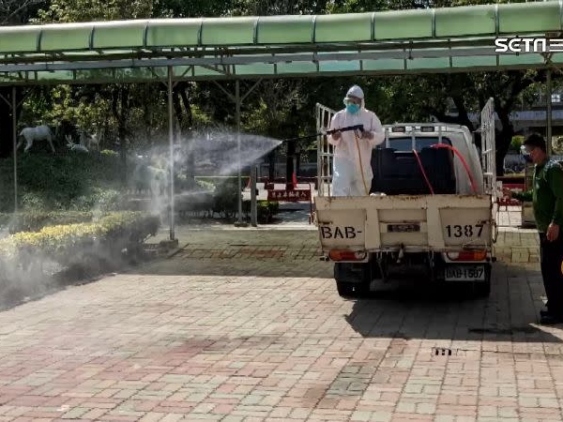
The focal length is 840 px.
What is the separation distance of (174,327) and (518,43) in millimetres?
7920

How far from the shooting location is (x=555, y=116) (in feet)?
183

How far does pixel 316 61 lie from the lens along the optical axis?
15083 millimetres

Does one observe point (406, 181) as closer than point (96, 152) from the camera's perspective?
Yes

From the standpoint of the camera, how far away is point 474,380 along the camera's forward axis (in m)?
6.55

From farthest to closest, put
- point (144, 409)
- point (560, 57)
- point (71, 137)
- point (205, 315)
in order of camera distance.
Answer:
1. point (71, 137)
2. point (560, 57)
3. point (205, 315)
4. point (144, 409)

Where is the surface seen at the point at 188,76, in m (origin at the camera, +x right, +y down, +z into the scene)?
(-1.99, -2.88, 18.05)

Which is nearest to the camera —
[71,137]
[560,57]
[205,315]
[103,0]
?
[205,315]

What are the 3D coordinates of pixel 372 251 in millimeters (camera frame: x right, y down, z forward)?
(1028, 463, 9541)

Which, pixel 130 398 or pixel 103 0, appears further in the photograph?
pixel 103 0

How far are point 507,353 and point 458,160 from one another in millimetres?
3988

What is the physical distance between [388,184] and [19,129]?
1105 inches

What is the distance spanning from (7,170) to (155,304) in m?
14.5

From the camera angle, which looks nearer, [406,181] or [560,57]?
[406,181]

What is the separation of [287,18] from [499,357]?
8.41m

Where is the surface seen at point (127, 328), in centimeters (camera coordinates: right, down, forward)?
(-163, 124, 894)

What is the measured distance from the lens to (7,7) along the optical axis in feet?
88.4

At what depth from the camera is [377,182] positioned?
35.8 feet

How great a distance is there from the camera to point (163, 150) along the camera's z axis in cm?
3053

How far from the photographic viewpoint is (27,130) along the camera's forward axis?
97.5 feet

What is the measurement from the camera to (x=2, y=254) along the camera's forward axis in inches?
419

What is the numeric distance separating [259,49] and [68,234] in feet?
16.3

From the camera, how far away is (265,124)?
32492 mm
